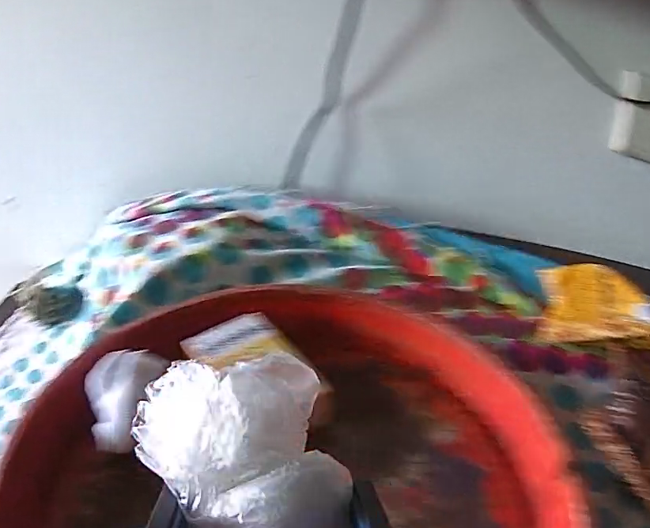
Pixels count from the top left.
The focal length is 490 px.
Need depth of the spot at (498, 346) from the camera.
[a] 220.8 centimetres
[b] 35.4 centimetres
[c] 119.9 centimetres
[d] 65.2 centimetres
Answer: b
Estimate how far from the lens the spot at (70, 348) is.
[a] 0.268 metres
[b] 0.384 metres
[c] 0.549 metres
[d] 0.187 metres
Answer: c
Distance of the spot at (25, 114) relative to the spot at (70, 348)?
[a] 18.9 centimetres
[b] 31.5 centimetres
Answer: b
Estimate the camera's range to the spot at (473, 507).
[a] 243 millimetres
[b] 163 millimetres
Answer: a
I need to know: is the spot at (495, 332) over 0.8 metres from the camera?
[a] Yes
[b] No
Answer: b
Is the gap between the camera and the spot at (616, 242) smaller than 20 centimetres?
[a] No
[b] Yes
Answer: a
